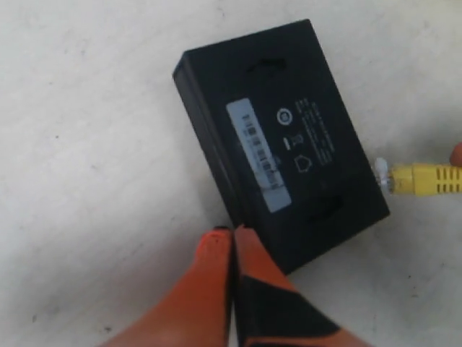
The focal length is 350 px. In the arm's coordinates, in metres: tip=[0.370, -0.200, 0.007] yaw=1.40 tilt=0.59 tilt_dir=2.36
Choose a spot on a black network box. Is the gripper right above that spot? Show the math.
Black network box: at (281, 146)
Where the gripper would land: (217, 245)
Error right in the image ~ 0.014 m
Error up in the image ~ 0.036 m
Image right, in the arm's axes = (cos(yaw), sin(yaw)) = (cos(1.40), sin(1.40)) = (0.170, 0.985)
Image up, in the arm's axes = (-sin(yaw), cos(yaw)) = (-0.985, 0.170)
Move = error right * image right + error up * image up = 0.014 * (0.170, 0.985) + 0.036 * (-0.985, 0.170) = (-0.033, 0.020) m
New position = tip + move = (0.370, -0.200) + (-0.033, 0.020) = (0.337, -0.180) m
Distance to move = sqrt((-0.033)**2 + 0.020**2) = 0.039 m
Lined up (within 0.02 m)? 0.039 >= 0.02, so no
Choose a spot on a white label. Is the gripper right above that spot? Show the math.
White label: at (250, 135)
Where the gripper would land: (217, 245)
Error right in the image ~ 0.002 m
Error up in the image ~ 0.039 m
Image right, in the arm's axes = (cos(yaw), sin(yaw)) = (cos(1.40), sin(1.40)) = (0.170, 0.985)
Image up, in the arm's axes = (-sin(yaw), cos(yaw)) = (-0.985, 0.170)
Move = error right * image right + error up * image up = 0.002 * (0.170, 0.985) + 0.039 * (-0.985, 0.170) = (-0.038, 0.009) m
New position = tip + move = (0.370, -0.200) + (-0.038, 0.009) = (0.332, -0.191) m
Distance to move = sqrt((-0.038)**2 + 0.009**2) = 0.039 m
Lined up (within 0.02 m)? 0.039 >= 0.02, so no
